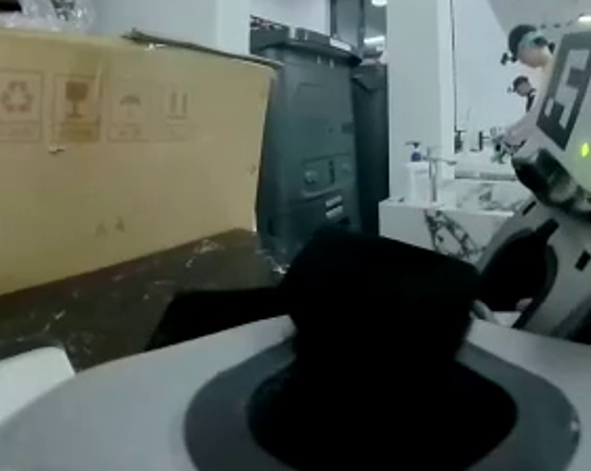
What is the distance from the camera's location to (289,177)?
1028mm

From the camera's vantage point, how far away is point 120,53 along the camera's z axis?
0.302 metres

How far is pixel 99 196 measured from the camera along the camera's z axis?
0.356 metres

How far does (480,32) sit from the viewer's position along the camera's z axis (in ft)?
10.770

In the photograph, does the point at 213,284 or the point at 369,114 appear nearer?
the point at 213,284

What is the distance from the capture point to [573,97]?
0.088 metres

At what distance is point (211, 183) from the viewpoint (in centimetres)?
46.8

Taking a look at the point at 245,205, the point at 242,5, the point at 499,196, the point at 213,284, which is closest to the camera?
the point at 213,284

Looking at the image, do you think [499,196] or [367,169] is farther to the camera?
[367,169]

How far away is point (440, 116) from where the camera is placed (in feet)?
3.691

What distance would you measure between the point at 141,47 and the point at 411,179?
69.9 centimetres

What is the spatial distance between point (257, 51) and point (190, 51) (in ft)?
2.073

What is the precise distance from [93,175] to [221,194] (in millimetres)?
190

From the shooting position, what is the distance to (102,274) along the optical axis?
1.219ft

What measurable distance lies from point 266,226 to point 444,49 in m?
1.024

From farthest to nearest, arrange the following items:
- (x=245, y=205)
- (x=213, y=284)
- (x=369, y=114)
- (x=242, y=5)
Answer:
(x=369, y=114)
(x=242, y=5)
(x=245, y=205)
(x=213, y=284)

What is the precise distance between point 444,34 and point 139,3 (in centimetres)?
119.9

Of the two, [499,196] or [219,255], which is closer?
[219,255]

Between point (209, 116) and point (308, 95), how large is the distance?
2.279 ft

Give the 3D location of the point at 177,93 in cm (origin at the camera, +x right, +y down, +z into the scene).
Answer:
(-15.4, -16.9, 37.1)

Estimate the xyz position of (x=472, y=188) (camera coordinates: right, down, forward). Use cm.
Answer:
(64.0, -15.1, 103.6)

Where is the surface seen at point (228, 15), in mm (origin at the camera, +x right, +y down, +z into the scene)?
(-177, -485, 620)

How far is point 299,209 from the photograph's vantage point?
1.080 meters
